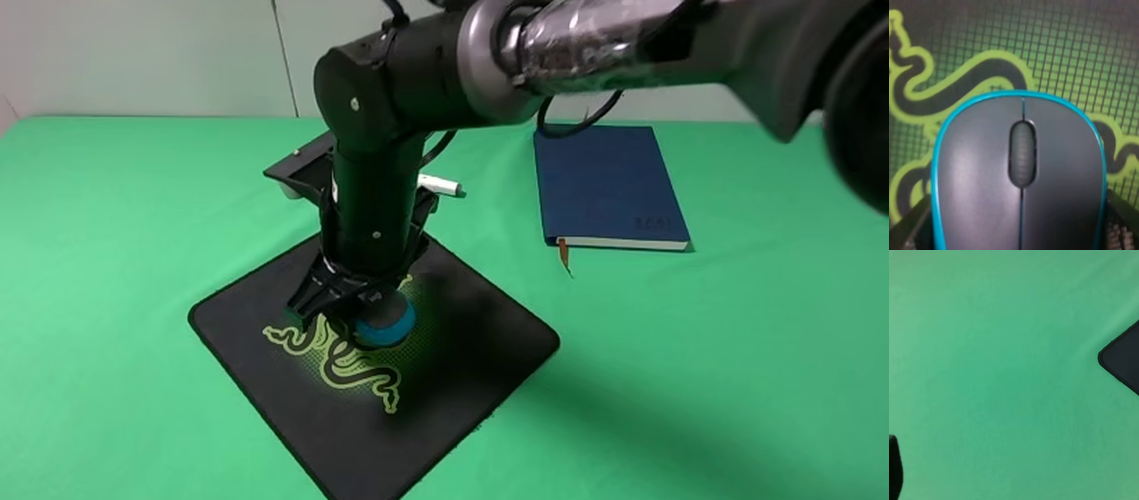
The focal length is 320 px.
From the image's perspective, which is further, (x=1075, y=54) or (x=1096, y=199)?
(x=1075, y=54)

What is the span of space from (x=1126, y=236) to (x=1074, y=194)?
19mm

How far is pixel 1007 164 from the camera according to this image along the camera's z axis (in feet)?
0.326

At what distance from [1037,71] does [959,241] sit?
0.253 feet

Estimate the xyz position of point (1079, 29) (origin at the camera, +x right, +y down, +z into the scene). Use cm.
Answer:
(2.7, -4.1, 13.6)

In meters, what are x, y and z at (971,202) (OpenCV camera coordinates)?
(-0.013, 0.024, 0.098)

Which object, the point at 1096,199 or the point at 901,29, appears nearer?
the point at 1096,199

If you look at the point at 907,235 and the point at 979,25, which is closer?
the point at 907,235

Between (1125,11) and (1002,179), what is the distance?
8.9cm

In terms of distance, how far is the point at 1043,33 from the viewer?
13.7 centimetres

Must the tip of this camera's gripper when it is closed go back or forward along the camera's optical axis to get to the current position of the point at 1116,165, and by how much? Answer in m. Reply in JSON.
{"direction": "forward", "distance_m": 0.023}

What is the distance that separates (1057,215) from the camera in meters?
0.098

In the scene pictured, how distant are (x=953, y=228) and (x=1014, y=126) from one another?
1.45 inches

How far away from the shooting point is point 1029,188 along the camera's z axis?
0.098 m

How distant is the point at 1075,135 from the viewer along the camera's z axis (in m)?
0.106

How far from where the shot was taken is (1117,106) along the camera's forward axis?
14.0 centimetres

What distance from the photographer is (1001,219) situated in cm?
9.7

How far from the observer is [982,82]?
14.0cm

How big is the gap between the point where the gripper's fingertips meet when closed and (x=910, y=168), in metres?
0.055

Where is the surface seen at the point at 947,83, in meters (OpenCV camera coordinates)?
(-0.030, -0.019, 0.140)

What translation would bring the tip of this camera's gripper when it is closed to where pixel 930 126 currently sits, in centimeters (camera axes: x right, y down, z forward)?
(-3.7, -2.9, 2.3)

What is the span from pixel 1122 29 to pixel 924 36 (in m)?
0.084

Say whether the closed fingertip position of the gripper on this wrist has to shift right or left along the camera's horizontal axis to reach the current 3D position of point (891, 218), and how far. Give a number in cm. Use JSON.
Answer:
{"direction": "left", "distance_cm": 3.8}

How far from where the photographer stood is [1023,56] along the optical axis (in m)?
0.138
